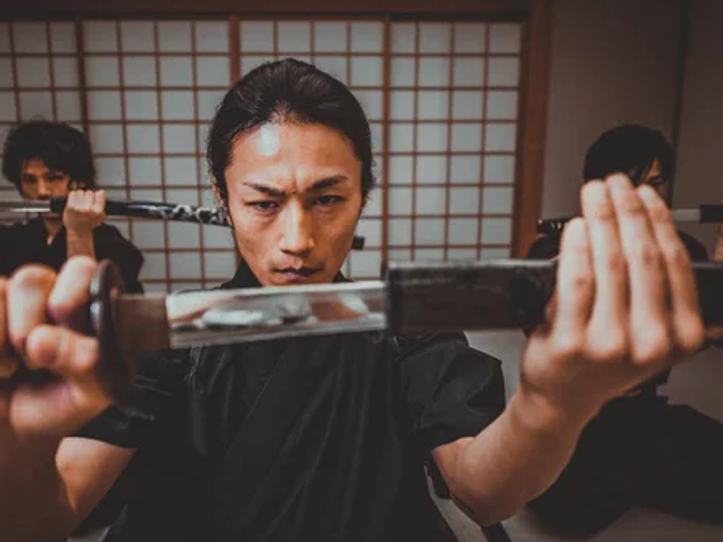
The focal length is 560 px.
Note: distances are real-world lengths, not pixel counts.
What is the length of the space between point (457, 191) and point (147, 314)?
221 inches

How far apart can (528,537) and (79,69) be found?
5.20 m

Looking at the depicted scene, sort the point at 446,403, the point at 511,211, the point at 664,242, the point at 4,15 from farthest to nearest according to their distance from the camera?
the point at 511,211, the point at 4,15, the point at 446,403, the point at 664,242

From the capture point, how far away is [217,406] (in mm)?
1195

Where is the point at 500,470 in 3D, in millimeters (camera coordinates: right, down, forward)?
(229, 333, 955)

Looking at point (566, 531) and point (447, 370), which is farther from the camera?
point (566, 531)

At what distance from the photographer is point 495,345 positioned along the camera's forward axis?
4.78 m

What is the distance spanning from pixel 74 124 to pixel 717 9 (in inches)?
235

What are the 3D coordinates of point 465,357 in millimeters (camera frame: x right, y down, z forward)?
(222, 187, 1231)

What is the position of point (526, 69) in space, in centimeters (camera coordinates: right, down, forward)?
(158, -195, 563)

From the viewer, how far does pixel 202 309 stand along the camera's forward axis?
0.65m

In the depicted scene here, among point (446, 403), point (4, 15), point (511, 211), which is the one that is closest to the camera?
point (446, 403)

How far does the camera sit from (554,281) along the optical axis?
0.71 metres

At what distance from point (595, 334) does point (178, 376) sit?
0.87m

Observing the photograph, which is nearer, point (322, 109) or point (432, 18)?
point (322, 109)

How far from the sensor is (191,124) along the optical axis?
543cm

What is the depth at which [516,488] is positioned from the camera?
3.14ft

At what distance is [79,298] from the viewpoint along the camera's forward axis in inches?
23.1

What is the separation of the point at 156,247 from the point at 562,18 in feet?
15.1

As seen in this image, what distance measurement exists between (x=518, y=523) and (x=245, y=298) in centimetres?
231

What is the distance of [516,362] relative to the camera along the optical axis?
4.27 meters

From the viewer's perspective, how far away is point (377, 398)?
4.13ft

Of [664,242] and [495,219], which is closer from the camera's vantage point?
[664,242]
